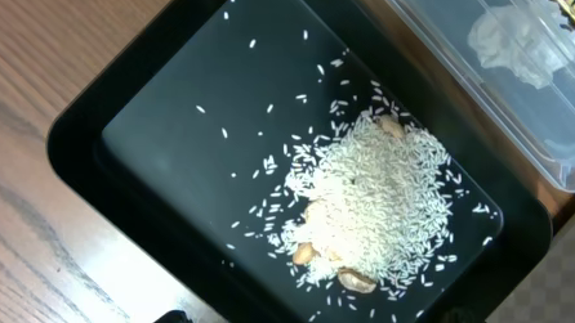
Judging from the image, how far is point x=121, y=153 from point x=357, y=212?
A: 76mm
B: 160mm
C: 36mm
B
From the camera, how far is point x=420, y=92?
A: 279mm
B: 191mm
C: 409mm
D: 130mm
A
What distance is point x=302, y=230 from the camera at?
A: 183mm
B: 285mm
B
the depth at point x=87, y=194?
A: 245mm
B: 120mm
A
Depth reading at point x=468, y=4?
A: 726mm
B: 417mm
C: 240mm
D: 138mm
C
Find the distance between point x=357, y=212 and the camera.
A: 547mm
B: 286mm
B
